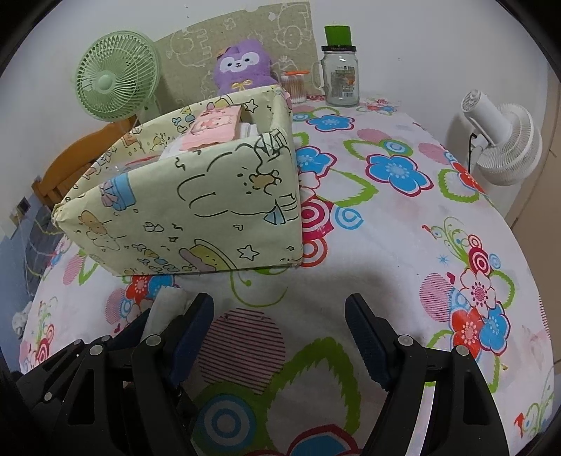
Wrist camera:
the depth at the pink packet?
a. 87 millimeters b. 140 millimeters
b
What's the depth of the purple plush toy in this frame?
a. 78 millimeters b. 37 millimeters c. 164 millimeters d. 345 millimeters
d
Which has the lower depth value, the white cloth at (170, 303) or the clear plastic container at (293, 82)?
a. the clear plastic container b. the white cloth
b
